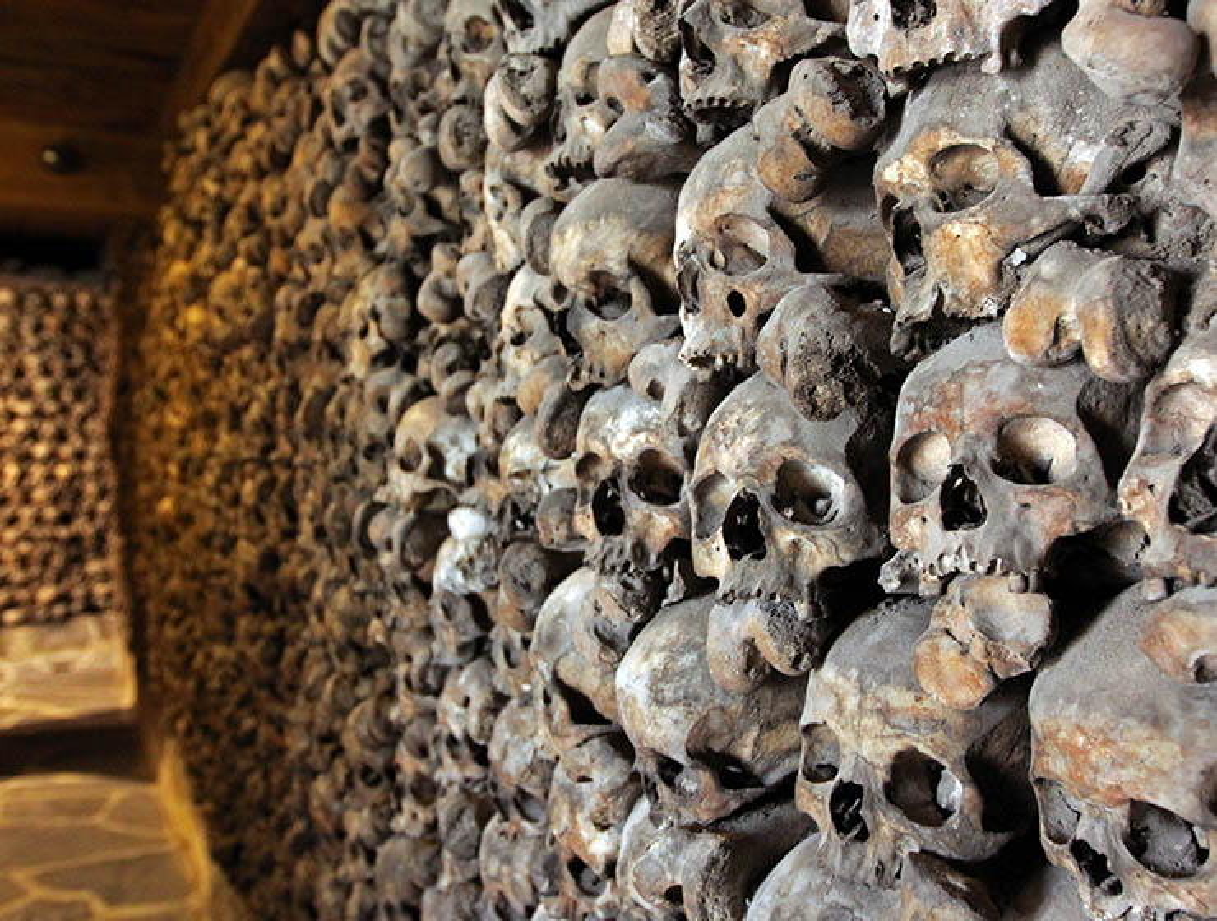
The spot at pixel 852,87 or the large skull at 1132,759, farther from camera?
Answer: The spot at pixel 852,87.
The skull at 984,189 is how far from the camera?
Answer: Approximately 93.6 centimeters.
From this vantage point, how far off is the spot at pixel 898,684?
Answer: Approximately 96.4 centimeters.
Distance of the spot at pixel 1017,556 from the lens?
Answer: Approximately 87.9 centimeters.
If I'm looking through this camera, how far away is the spot at pixel 1091,716?
Answer: Approximately 84.9 centimeters.
